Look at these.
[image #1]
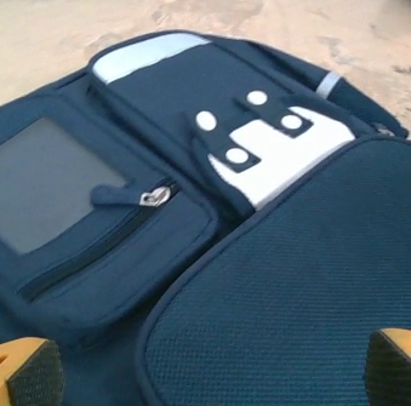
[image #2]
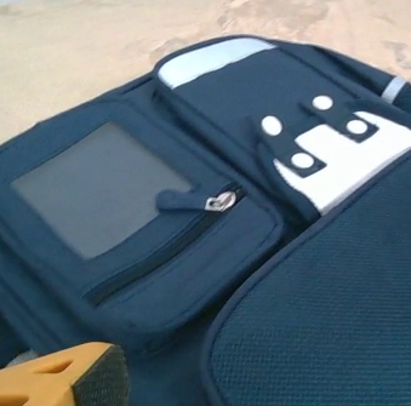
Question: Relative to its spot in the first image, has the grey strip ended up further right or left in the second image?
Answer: right

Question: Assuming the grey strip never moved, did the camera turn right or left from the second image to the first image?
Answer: right

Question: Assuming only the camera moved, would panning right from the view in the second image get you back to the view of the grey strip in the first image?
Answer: yes

